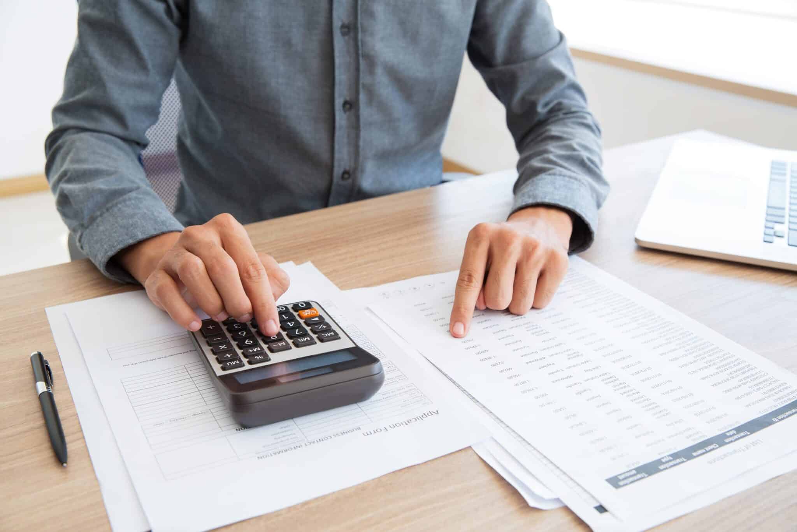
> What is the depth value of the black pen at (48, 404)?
roughly 82.8 centimeters
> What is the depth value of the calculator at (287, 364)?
roughly 84.2 centimeters
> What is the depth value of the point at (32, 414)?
roughly 83.2 centimeters
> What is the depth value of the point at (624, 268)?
roughly 109.9 centimeters
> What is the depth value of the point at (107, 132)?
roughly 119.3 centimeters
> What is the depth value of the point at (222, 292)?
roughly 90.6 centimeters
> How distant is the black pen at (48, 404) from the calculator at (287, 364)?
roughly 18.8 centimeters
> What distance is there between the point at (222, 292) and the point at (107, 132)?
roughly 37.9 centimeters
